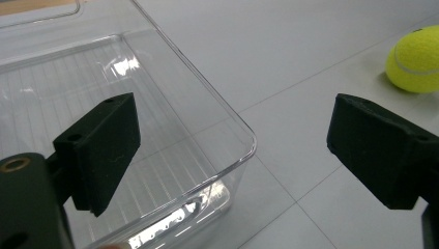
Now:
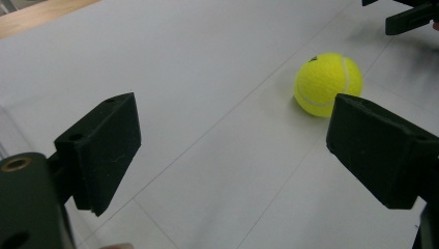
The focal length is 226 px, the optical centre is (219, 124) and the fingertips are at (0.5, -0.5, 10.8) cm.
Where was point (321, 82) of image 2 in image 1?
[427, 48]
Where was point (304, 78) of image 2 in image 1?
[405, 45]
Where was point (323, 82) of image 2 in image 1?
[429, 48]
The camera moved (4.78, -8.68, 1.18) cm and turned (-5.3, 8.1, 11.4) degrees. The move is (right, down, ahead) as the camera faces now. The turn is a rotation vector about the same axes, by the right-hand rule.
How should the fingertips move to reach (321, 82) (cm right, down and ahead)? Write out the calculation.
Match in image 1: (427, 48)
Lens distortion: small
Corrected for the turn = (427, 48) rotated by (5.3, -8.1, -11.4) degrees = (363, -1)
Shift in y = -1 − 82 = -83 px
Pixels from centre = -1 − 124 = -125 px
Depth = (focal length × move down − pixels from centre × move ahead) ÷ shift = (226 × (-8.68) − (-125) × 1.18) ÷ (-83) = (-1961.68 − (-147.5)) ÷ (-83) = -1814.18 ÷ (-83) = 21.9 cm
Right of the camera ≈ 10.0 cm
Down from the camera ≈ -4.1 cm
Offset = (right, down, depth) − fingertips = (10.0, -4.1, 21.9) − (0.5, -0.5, 10.8) = (9.5, -3.6, 11.1) cm
Between the fingers? no
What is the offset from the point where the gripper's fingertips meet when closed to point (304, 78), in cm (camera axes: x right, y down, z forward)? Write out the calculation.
Match in image 1: (405, 45)
Lens distortion: small
Corrected for the turn = (405, 45) rotated by (5.3, -8.1, -11.4) degrees = (344, -1)
Shift in y = -1 − 78 = -79 px
Pixels from centre = -1 − 124 = -125 px
Depth = (focal length × move down − pixels from centre × move ahead) ÷ shift = (226 × (-8.68) − (-125) × 1.18) ÷ (-79) = (-1961.68 − (-147.5)) ÷ (-79) = -1814.18 ÷ (-79) = 23.0 cm
Right of the camera = (x − centre x) × depth ÷ focal length = (304 − 219) × 23.0 ÷ 226 = 8.7 cm
Down from the camera = (y − centre y) × depth ÷ focal length = (78 − 124) × 23.0 ÷ 226 = -4.7 cm
Offset = (right, down, depth) − fingertips = (8.7, -4.7, 23.0) − (0.5, -0.5, 10.8) = (8.2, -4.2, 12.2) cm
Between the fingers? no
